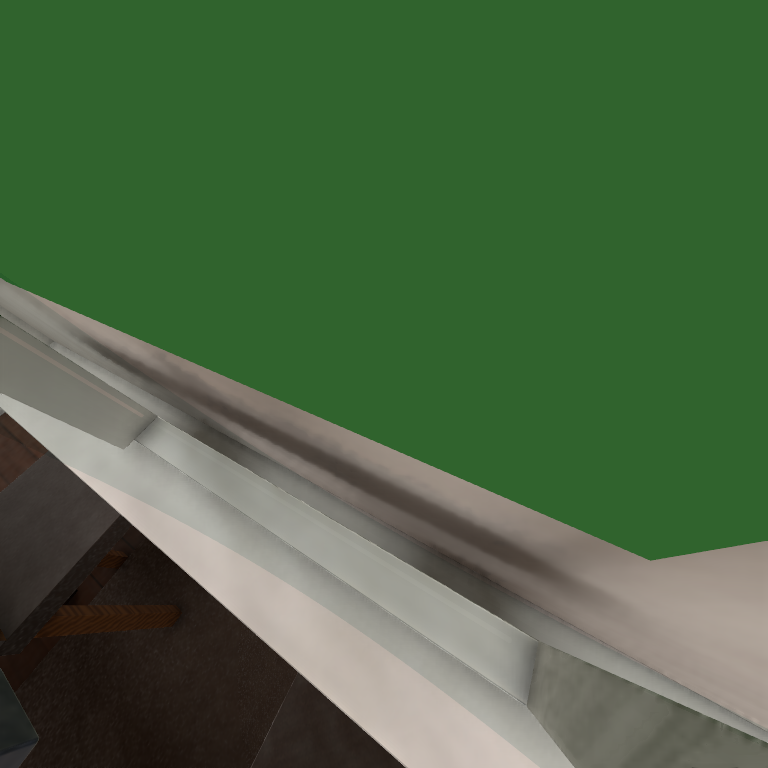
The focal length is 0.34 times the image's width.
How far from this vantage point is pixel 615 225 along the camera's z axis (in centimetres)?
8.2

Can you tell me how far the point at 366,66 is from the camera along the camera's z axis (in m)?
0.08

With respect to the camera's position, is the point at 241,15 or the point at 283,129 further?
the point at 283,129

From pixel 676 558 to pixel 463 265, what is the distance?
274mm

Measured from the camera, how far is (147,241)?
222mm

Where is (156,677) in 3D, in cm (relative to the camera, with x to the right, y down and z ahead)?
(-70.7, 91.3, 91.0)

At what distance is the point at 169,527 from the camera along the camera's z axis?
0.45 meters

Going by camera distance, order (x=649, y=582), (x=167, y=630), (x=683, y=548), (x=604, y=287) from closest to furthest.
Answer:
(x=604, y=287)
(x=683, y=548)
(x=649, y=582)
(x=167, y=630)

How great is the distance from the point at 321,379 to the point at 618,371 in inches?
8.51

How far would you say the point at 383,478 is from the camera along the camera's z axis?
0.47m

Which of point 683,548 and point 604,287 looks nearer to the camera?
point 604,287

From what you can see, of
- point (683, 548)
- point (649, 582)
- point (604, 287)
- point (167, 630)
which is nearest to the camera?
point (604, 287)

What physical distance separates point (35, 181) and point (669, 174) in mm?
398

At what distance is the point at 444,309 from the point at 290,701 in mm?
685

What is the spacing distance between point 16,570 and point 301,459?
0.70 m

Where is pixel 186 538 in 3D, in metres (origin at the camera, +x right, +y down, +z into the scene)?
(-0.294, 0.230, 0.435)

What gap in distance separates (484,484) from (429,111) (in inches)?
10.94

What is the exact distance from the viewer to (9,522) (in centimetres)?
77.1

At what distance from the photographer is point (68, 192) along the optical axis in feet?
0.72

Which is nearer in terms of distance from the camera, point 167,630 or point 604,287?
point 604,287

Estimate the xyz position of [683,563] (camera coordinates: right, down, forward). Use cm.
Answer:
(22.2, 13.3, 21.7)

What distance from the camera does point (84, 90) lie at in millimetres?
136

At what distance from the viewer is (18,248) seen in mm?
430
